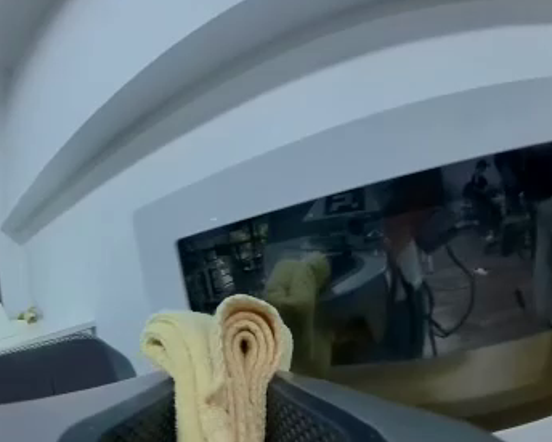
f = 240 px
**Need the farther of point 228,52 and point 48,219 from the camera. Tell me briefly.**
Looks like point 48,219.

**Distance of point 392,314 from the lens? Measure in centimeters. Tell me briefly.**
I'd estimate 12.7 centimeters.

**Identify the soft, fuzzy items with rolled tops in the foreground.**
They are towels, rolled or folded over at the top.

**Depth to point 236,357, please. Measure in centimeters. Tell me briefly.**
It's roughly 7.5 centimeters from the lens.

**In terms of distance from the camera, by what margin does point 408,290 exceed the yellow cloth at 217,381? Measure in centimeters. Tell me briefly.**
Estimated 5.5 centimeters.

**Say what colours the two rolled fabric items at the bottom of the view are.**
One is pale yellow and the other is peach.

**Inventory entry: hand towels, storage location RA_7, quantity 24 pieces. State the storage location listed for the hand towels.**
RA_7

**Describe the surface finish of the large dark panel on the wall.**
Glossy and reflective

